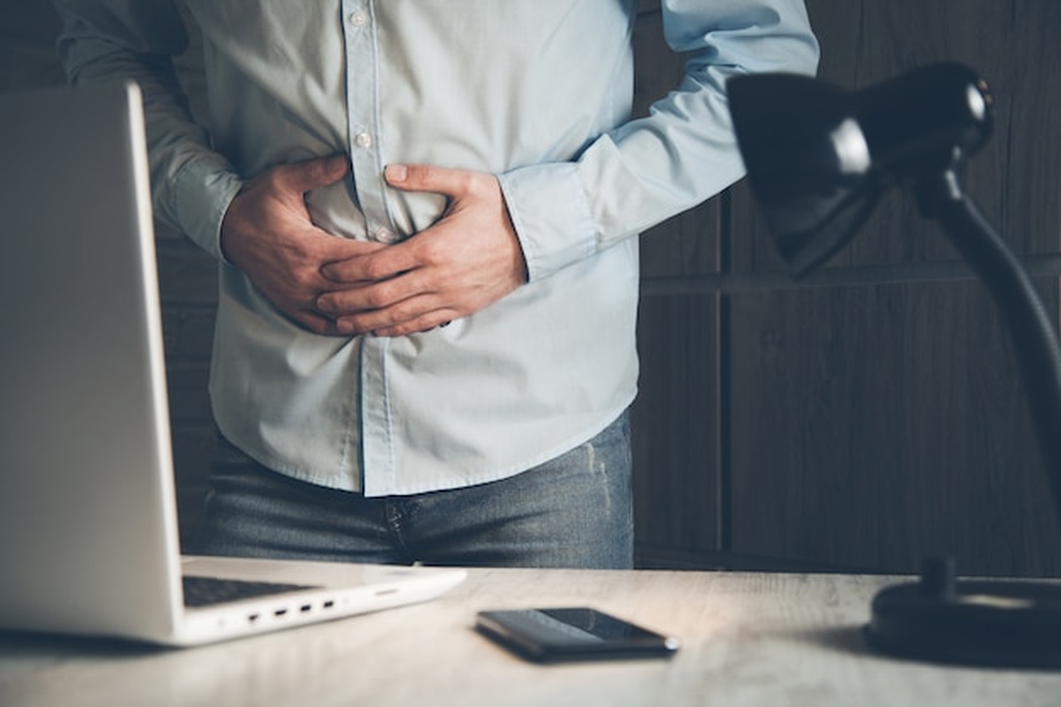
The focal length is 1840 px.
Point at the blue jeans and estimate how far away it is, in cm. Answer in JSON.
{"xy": [434, 523], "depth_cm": 164.2}
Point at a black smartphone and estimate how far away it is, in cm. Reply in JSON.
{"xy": [572, 634], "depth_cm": 113.5}
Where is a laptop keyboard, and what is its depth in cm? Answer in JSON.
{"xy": [229, 590], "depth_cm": 122.1}
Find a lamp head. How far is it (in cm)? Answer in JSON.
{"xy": [849, 148], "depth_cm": 111.3}
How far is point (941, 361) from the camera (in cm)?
204.3
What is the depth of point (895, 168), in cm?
113.0
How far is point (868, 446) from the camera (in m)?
2.14
